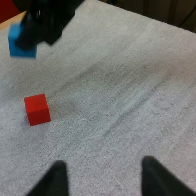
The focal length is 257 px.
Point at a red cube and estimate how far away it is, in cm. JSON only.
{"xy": [37, 109], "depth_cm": 45.9}
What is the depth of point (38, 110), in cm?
45.9
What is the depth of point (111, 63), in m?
0.60
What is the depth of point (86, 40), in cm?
67.5
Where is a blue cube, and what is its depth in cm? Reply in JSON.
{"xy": [19, 51], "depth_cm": 39.8}
